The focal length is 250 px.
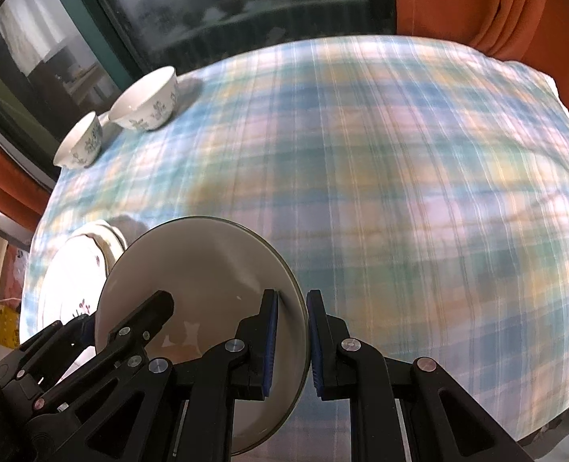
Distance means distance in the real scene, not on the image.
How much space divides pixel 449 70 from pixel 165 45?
26.32 inches

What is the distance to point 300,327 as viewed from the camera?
92 mm

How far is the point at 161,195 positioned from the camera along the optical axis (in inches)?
10.45

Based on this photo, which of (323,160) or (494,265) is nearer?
(494,265)

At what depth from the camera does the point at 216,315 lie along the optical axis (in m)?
0.139

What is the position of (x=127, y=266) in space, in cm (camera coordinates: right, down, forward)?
(-9.1, 2.0, 12.0)

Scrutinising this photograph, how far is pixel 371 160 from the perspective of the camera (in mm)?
226

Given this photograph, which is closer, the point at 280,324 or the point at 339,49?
the point at 280,324

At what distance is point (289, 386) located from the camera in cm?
8.7

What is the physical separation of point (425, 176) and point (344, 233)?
0.334 feet

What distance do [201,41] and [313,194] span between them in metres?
0.586

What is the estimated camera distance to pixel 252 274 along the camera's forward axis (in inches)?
4.70

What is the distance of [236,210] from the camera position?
23.3cm

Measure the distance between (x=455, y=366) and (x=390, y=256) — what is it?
10.9cm

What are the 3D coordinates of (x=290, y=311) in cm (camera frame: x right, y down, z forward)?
(0.2, 3.4, 9.9)

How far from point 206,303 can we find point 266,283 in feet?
0.165

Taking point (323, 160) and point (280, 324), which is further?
point (323, 160)

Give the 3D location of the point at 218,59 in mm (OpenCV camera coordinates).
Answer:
(-182, -469, 537)

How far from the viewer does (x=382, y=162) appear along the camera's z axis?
222mm

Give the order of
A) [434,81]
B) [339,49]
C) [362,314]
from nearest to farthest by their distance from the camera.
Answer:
[362,314] < [434,81] < [339,49]

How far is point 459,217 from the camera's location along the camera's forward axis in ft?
0.599

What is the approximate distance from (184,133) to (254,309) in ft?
0.927

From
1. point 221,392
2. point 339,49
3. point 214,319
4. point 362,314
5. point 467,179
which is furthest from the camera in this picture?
point 339,49
